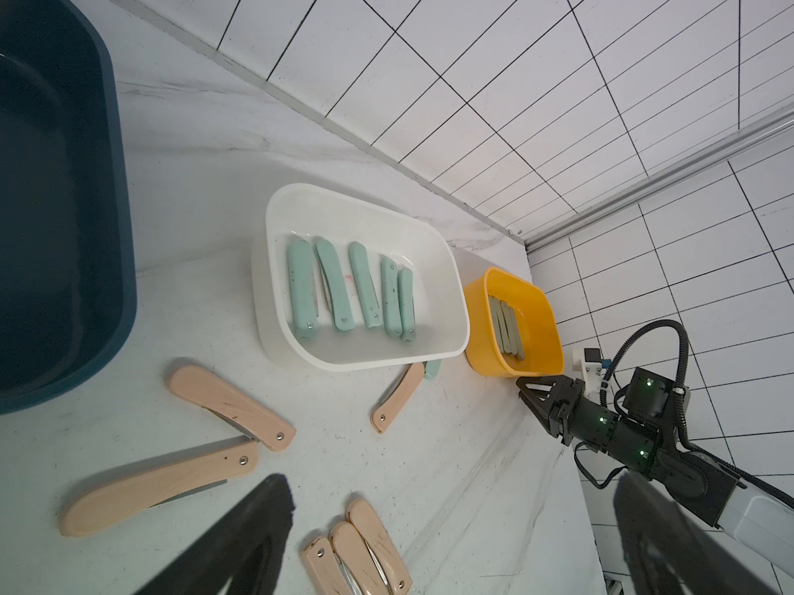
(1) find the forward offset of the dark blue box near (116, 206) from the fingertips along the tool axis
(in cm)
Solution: Around 13.3cm
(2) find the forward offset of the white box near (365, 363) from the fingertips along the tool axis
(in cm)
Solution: Around 17.4cm
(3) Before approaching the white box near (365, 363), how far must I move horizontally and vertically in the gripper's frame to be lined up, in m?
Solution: Left 0.069m, down 0.091m
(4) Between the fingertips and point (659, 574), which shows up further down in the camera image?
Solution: Point (659, 574)
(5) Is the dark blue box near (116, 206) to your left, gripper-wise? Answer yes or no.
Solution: Yes
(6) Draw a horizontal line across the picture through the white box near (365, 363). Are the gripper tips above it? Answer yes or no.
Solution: No
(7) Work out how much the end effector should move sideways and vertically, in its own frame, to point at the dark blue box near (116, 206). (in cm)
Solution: Left 19.0cm, up 4.6cm
